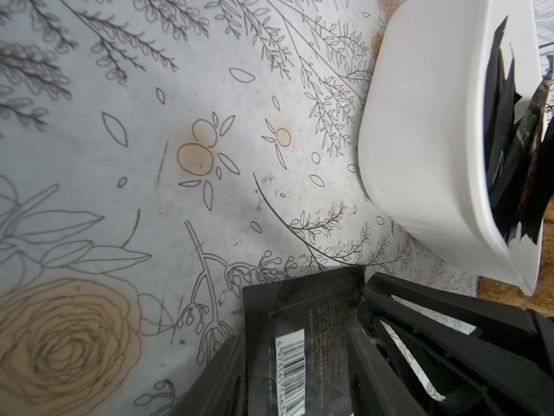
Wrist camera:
* **greater camera distance (point column 392, row 28, point column 280, row 44):** point column 392, row 28
* **greater camera distance (point column 355, row 164, point column 312, row 64):** point column 355, row 164
* **point column 420, row 106 depth (from camera):** 10.5 cm
* **point column 491, row 317 depth estimate:** 12.2 cm
* **point column 321, row 150 depth (from camera):** 12.7 cm
